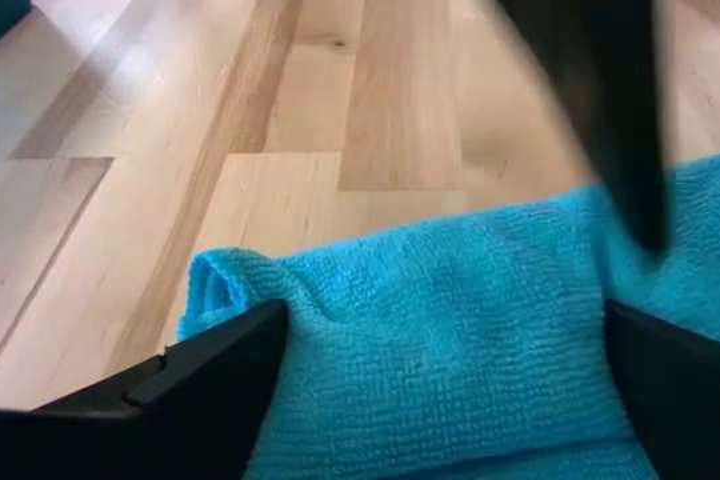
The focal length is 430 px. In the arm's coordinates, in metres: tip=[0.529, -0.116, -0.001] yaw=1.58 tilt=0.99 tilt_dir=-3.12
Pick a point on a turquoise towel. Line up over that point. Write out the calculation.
Turquoise towel: pixel (444, 384)
Where the gripper would land: (442, 319)
Gap right in the picture ~ -0.001 m
Gap up in the picture ~ -0.019 m
Picture right, in the arm's axes = (cos(yaw), sin(yaw)) = (cos(1.58), sin(1.58)) = (-0.009, 1.000)
Picture up, in the arm's axes = (-sin(yaw), cos(yaw)) = (-1.000, -0.009)
Move = gap right * picture right + gap up * picture up = -0.001 * (-0.009, 1.000) + (-0.019) * (-1.000, -0.009) = (0.019, -0.001) m
New position = tip + move = (0.529, -0.116) + (0.019, -0.001) = (0.548, -0.117) m
Distance to move = sqrt(0.019**2 + (-0.001)**2) = 0.019 m
Lined up before moving (within 0.02 m)? 0.019 < 0.02, so yes
